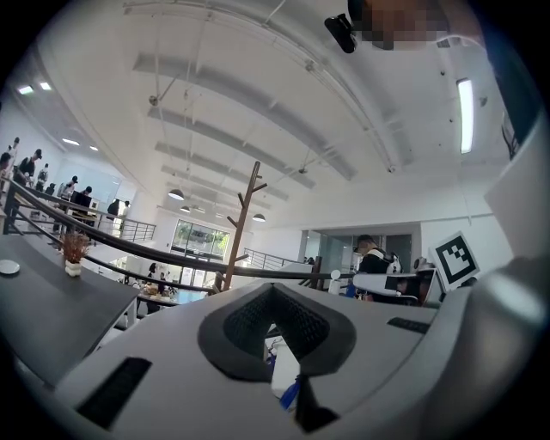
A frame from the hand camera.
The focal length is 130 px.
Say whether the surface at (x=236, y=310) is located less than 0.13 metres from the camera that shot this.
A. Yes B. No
A
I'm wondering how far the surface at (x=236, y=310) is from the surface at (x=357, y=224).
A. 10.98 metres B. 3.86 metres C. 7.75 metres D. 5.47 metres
B
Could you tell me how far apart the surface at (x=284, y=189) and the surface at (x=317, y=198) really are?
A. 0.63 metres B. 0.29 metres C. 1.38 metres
C
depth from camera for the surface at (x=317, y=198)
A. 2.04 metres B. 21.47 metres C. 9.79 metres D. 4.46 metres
D
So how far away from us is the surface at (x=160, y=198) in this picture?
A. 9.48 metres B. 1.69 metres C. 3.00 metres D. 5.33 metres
D
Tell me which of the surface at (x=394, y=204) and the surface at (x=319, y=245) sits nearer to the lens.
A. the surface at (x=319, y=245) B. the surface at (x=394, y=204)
B
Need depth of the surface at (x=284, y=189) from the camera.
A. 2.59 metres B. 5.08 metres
B
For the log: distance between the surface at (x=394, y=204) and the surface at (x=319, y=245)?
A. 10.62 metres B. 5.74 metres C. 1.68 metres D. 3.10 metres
D
